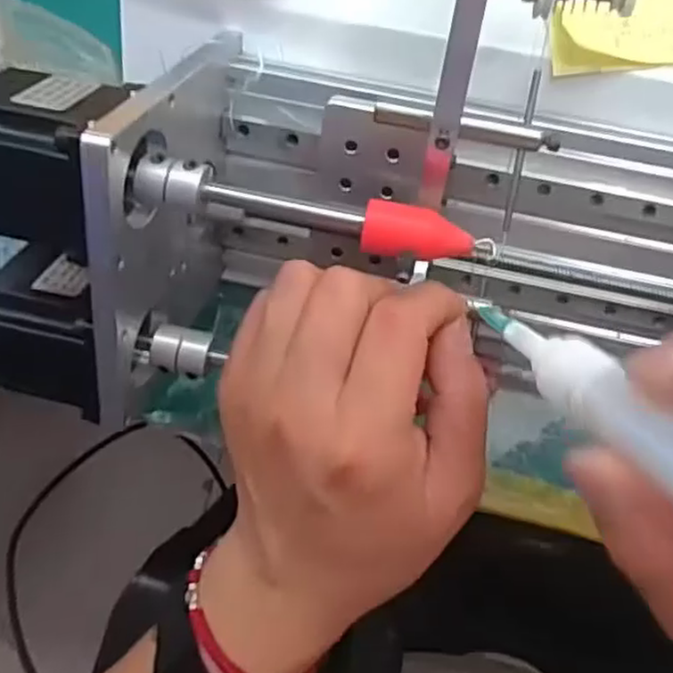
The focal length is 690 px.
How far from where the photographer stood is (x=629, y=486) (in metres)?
0.181

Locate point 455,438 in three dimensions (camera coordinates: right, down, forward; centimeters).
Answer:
(4.5, 3.5, 26.5)

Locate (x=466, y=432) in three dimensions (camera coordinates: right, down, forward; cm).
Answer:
(4.9, 3.3, 26.8)

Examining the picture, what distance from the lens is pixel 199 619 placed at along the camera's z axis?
300 millimetres

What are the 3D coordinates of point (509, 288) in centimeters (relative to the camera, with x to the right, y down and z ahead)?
(9.2, -2.8, 36.1)

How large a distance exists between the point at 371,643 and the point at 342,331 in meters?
0.156

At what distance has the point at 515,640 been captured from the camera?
57.7 cm

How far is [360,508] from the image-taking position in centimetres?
24.5

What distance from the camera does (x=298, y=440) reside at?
244 millimetres

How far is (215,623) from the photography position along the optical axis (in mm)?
295

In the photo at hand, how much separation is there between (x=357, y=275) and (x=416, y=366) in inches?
1.54

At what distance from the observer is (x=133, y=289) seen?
28.0 cm

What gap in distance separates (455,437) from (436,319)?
45 millimetres

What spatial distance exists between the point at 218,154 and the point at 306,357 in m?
0.152

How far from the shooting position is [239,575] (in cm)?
29.2

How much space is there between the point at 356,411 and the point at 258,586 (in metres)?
0.092

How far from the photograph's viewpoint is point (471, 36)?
8.35 inches
